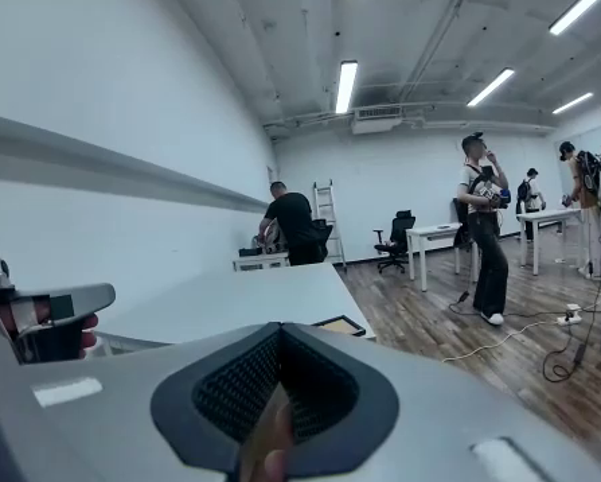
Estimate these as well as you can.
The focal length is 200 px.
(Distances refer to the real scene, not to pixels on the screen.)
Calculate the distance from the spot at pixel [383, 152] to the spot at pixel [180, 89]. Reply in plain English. A straight line from the spot at pixel [383, 152] to the spot at pixel [180, 89] would be 13.0 feet long.
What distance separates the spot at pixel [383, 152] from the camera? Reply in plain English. The spot at pixel [383, 152] sits 13.0 feet from the camera.
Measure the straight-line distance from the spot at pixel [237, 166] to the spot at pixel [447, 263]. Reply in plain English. The distance from the spot at pixel [237, 166] to the spot at pixel [447, 263] is 11.5 feet.
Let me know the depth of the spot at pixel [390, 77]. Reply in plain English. Measured from the camera, the spot at pixel [390, 77] is 8.9 feet away.
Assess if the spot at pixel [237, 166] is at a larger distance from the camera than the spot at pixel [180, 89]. yes
